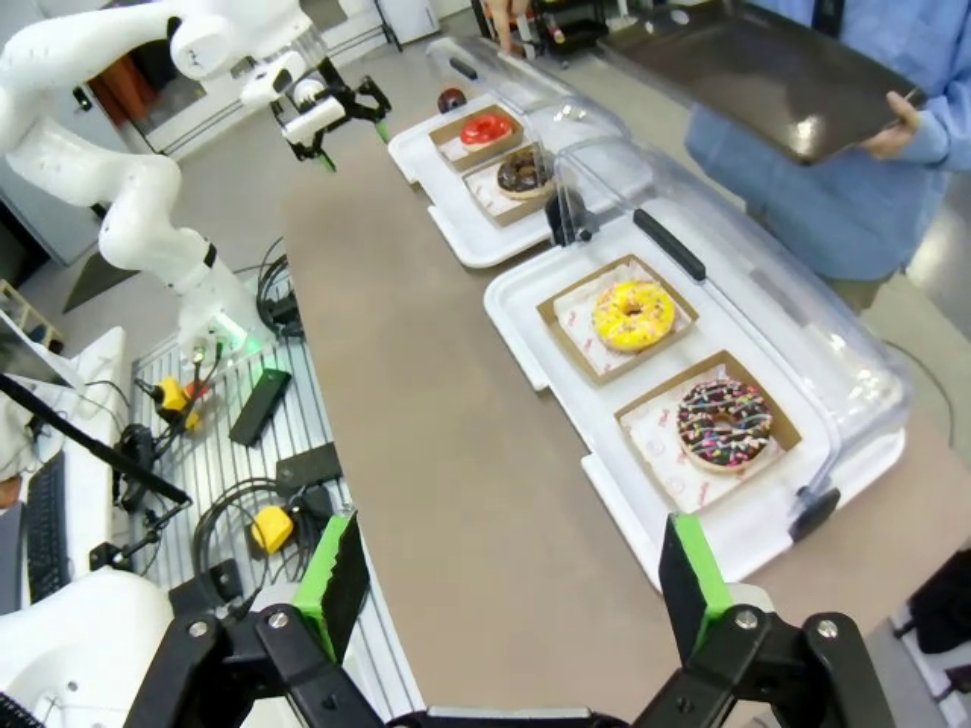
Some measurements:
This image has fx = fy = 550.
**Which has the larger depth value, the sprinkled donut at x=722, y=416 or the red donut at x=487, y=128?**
red donut

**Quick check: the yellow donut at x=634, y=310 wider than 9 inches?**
no

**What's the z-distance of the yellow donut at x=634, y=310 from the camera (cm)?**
61.0

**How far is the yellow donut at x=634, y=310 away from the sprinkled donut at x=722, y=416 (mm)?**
171

